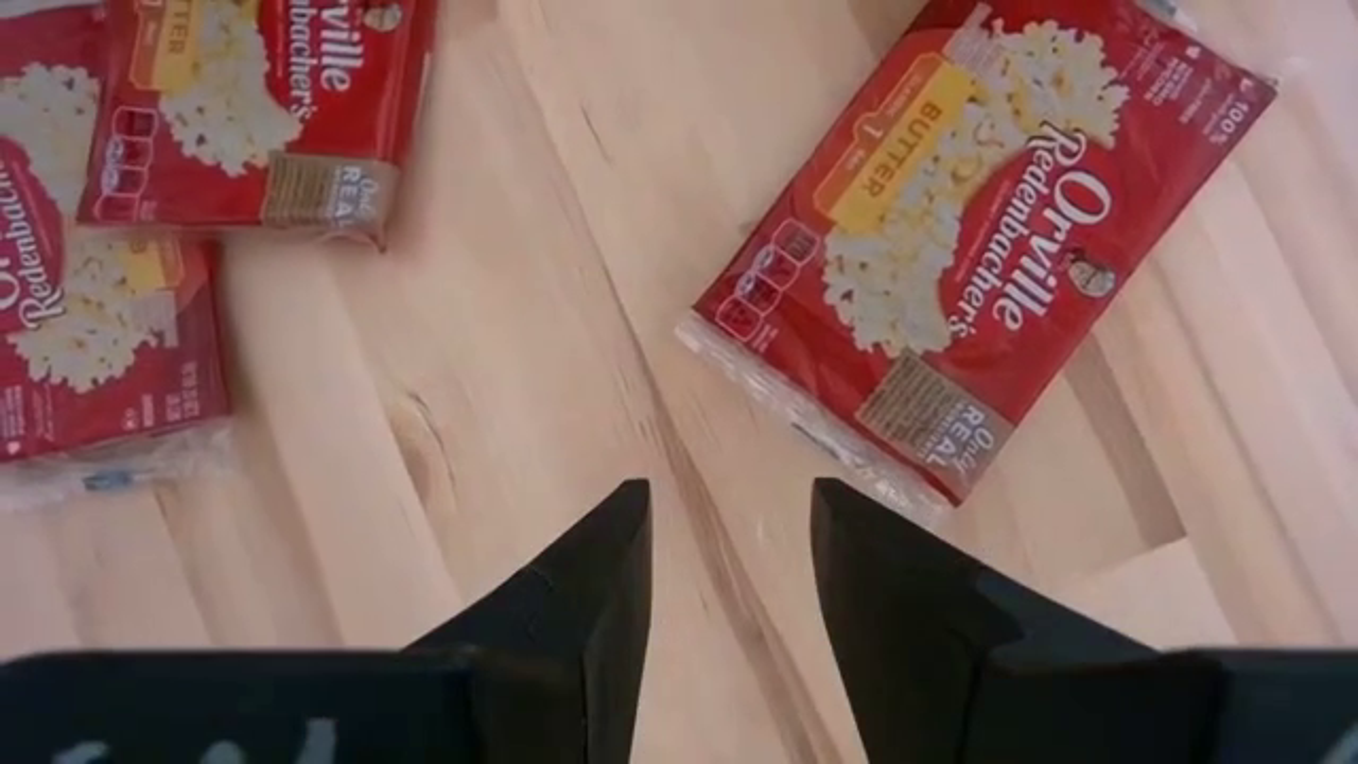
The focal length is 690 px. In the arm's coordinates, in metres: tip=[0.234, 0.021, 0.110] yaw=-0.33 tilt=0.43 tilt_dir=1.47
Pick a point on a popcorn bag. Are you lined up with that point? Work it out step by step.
Popcorn bag: at (1030, 139)
Going straight down, the gripper lands at: (743, 465)
Gap right in the image ≈ 0.089 m
Gap up in the image ≈ 0.102 m
Image right, in the arm's axes = (cos(yaw), sin(yaw)) = (cos(-0.33), sin(-0.33)) = (0.946, -0.324)
Image up, in the arm's axes = (-sin(yaw), cos(yaw)) = (0.324, 0.946)
Move = gap right * image right + gap up * image up = 0.089 * (0.946, -0.324) + 0.102 * (0.324, 0.946) = (0.117, 0.068) m
New position = tip + move = (0.234, 0.021) + (0.117, 0.068) = (0.351, 0.089) m
Distance to move = sqrt(0.117^2 + 0.068^2) = 0.135 m
Lined up (within 0.02 m)? 0.135 >= 0.02, so no
